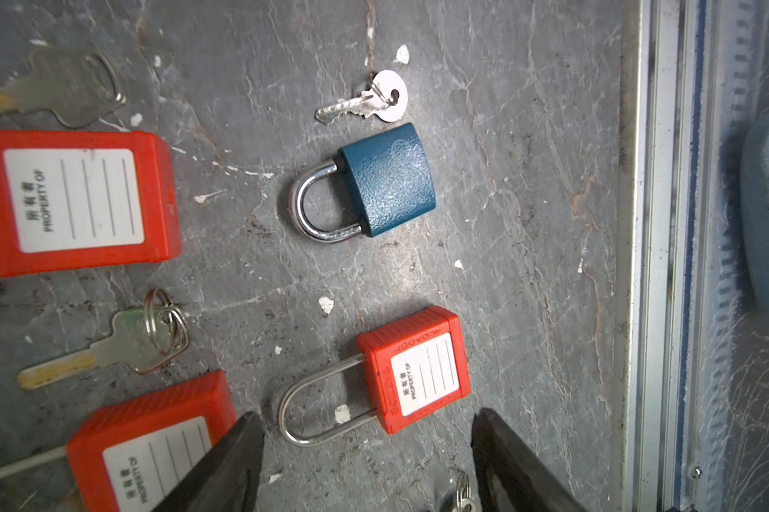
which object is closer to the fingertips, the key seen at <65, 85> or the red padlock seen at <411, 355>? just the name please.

the red padlock

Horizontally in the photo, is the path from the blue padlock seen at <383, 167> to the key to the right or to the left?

left

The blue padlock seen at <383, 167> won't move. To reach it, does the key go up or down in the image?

down

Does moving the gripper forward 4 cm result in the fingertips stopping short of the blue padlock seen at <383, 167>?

yes

